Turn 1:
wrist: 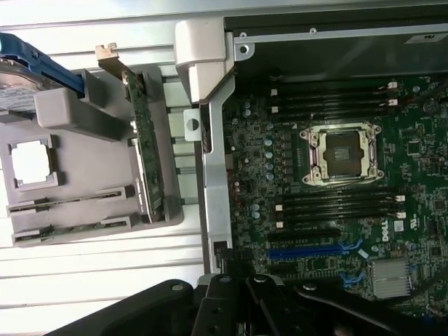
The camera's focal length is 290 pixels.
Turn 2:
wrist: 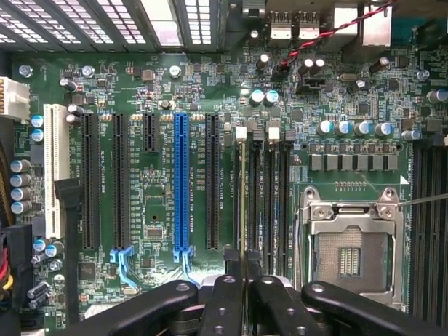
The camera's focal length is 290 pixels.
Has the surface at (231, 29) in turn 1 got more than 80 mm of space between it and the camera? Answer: Yep.
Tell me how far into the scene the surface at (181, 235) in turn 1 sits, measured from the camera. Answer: 370 mm.
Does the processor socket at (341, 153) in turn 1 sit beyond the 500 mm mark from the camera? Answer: Nope.
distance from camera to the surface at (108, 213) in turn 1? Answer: 360 mm.
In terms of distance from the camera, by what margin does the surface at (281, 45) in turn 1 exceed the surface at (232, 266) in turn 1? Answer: 85 mm.
